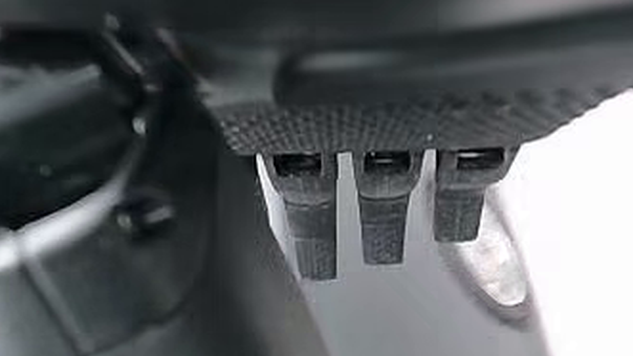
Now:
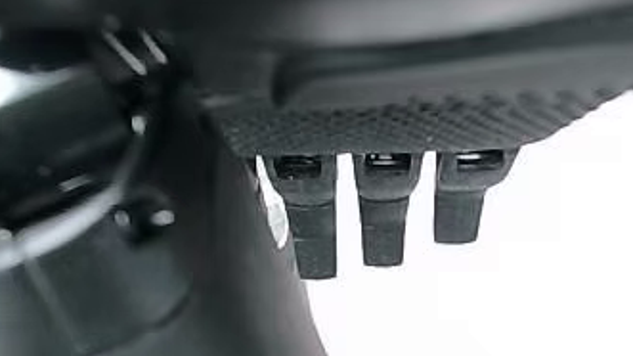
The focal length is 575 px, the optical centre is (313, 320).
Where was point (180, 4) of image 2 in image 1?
on the gripper
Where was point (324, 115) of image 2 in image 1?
on the gripper
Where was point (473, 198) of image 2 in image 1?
on the gripper
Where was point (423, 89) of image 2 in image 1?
on the gripper
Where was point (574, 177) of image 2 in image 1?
out of view
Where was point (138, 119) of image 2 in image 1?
on the gripper
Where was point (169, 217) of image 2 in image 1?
on the gripper
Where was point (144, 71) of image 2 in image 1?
on the gripper
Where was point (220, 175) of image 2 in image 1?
on the gripper
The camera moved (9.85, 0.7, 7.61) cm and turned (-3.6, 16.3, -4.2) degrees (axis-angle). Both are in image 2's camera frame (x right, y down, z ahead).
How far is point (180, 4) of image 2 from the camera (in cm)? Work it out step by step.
In image 1: it moves with the camera, so can't triangulate
Estimated depth ≈ 4.9 cm
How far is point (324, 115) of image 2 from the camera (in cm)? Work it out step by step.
In image 1: it moves with the camera, so can't triangulate
Estimated depth ≈ 7.2 cm
